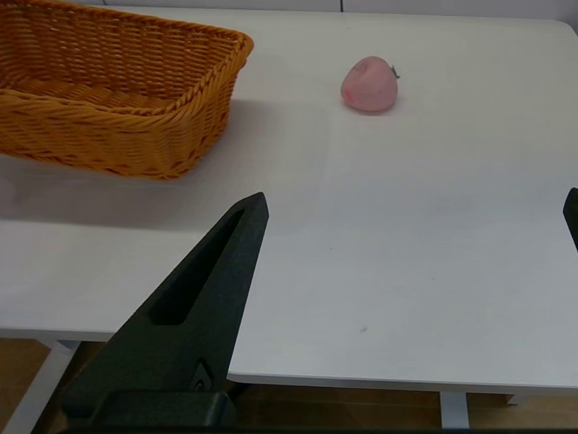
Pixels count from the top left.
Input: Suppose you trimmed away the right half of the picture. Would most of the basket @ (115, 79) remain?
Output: Yes
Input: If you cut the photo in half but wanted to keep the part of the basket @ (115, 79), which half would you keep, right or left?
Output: Left
